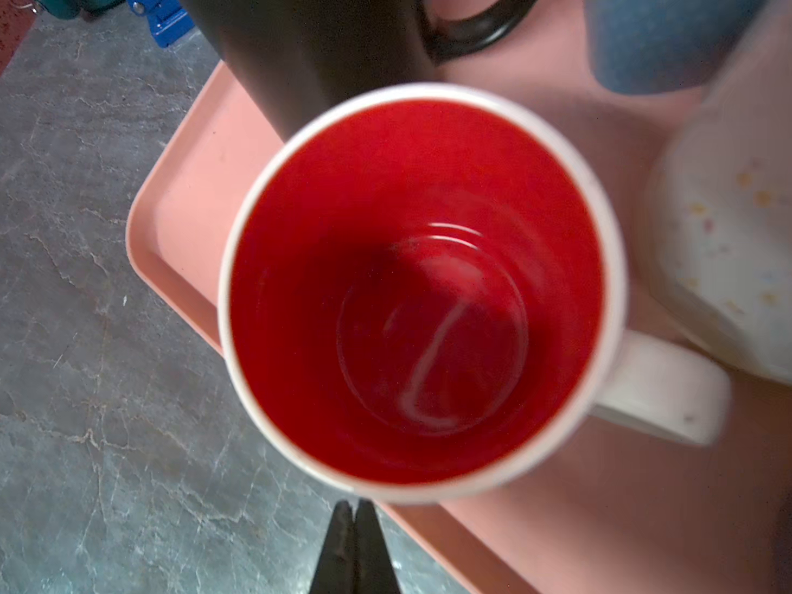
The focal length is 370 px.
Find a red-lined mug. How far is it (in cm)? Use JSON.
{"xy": [424, 286], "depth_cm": 14.2}
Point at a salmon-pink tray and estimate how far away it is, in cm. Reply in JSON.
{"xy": [615, 552], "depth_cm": 12.0}
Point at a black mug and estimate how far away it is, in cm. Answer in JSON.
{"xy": [308, 52], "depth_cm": 11.3}
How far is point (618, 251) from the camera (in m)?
0.06
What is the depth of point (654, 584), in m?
0.12
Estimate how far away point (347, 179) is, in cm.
10.5
